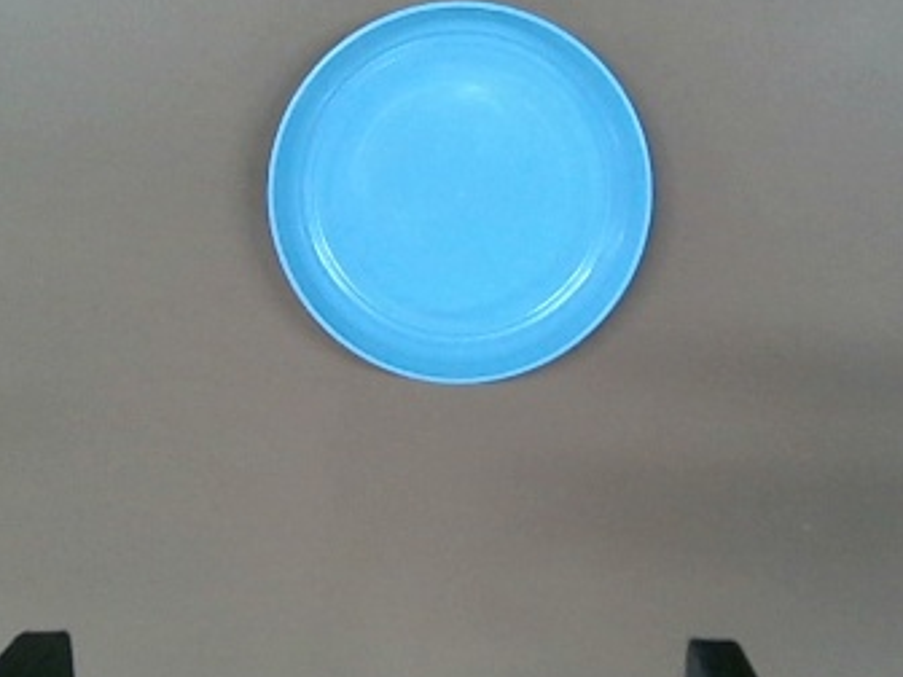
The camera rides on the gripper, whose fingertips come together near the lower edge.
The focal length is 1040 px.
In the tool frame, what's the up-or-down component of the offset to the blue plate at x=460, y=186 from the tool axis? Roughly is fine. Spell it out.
Seven centimetres up
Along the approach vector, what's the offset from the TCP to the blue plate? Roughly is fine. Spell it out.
Forty centimetres
